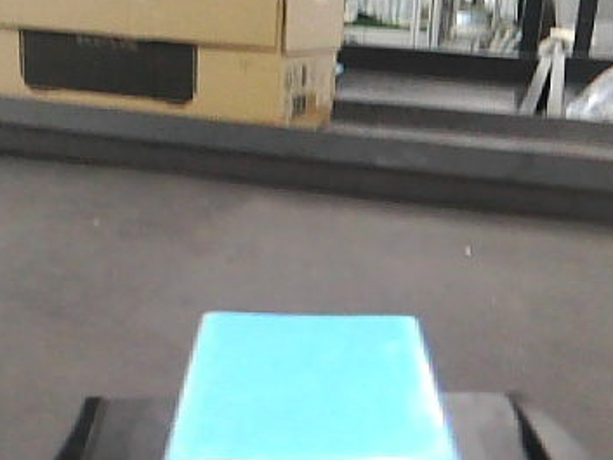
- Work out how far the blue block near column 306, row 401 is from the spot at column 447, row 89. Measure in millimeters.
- 1618 mm.
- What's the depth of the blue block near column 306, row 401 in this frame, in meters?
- 0.095 m.
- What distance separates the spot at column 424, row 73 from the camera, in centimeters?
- 172.7 cm.
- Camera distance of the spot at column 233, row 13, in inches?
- 38.8 in.
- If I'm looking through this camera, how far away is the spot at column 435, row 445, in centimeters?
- 8.8 cm.
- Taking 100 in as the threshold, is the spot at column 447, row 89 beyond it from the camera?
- Nope.
